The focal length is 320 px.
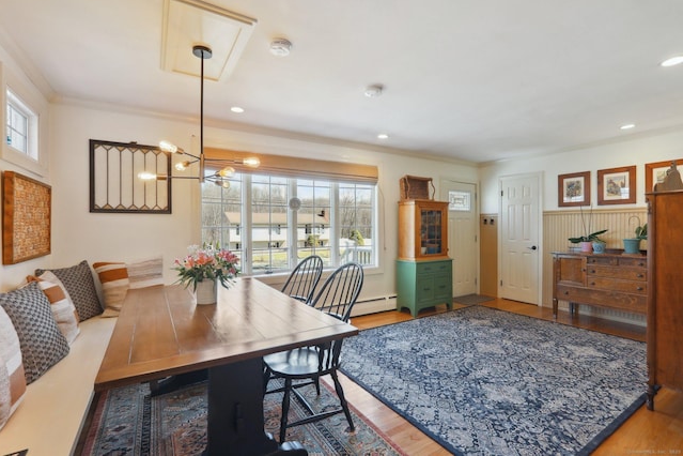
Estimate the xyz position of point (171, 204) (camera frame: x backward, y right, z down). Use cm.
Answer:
(-324, -171, -23)

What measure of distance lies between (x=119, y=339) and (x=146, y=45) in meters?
1.75

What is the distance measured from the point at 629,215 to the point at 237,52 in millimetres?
4821

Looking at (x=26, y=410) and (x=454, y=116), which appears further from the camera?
(x=454, y=116)

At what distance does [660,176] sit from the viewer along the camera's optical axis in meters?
3.79

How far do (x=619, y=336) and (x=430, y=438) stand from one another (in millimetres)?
3008

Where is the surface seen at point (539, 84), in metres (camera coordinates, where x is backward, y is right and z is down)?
(-2.57, 1.57, -1.15)

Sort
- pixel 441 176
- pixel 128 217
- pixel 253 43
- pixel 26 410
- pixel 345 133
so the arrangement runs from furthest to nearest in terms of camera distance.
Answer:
pixel 441 176
pixel 345 133
pixel 128 217
pixel 253 43
pixel 26 410

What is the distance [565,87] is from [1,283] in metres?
4.19

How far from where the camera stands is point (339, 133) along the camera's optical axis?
13.0 ft

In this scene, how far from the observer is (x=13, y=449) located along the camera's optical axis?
1215 millimetres

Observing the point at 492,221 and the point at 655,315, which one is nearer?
the point at 655,315

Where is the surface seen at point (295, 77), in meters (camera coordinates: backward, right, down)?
(-2.46, -0.35, -1.15)

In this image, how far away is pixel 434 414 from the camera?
2.12 meters

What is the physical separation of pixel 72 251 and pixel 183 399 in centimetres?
168

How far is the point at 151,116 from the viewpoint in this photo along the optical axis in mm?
3149

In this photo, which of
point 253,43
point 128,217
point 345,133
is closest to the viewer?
point 253,43

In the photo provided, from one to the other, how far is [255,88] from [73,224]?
2014 mm

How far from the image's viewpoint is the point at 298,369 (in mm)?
1855

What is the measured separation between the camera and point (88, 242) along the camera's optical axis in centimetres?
289

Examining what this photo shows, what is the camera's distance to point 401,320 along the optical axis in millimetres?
4211

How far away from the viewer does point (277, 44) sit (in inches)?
77.4
